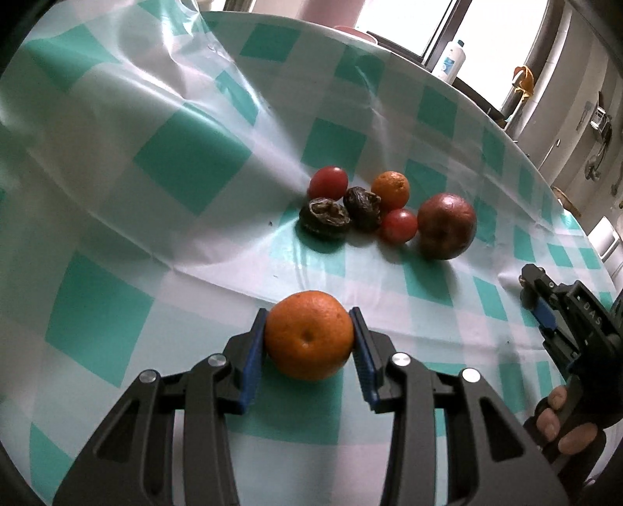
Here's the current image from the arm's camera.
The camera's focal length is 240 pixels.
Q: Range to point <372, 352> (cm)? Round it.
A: The depth is 8 cm.
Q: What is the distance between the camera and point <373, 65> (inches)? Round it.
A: Depth: 8 in.
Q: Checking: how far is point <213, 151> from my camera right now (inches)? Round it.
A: 5 in from the camera.
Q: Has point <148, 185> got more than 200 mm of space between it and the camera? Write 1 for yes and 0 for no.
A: 0
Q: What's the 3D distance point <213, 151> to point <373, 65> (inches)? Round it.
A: I'd say 9 in.
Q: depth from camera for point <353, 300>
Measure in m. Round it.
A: About 0.16 m.
